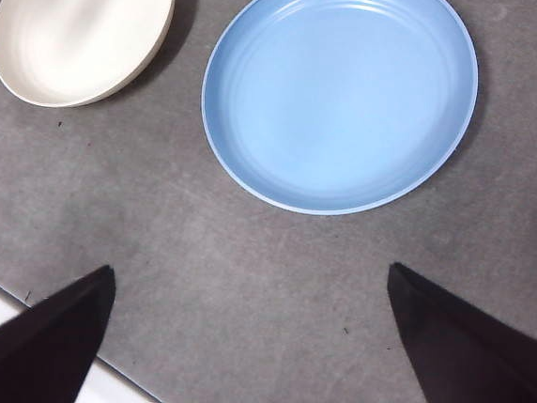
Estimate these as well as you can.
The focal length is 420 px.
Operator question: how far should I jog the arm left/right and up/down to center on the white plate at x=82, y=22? 16.7 cm left, then 6.2 cm up
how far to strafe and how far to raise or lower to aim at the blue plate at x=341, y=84 7.1 cm right, then 1.9 cm up
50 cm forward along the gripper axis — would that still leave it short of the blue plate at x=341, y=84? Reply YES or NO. NO
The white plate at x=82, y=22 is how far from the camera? 41.8 cm
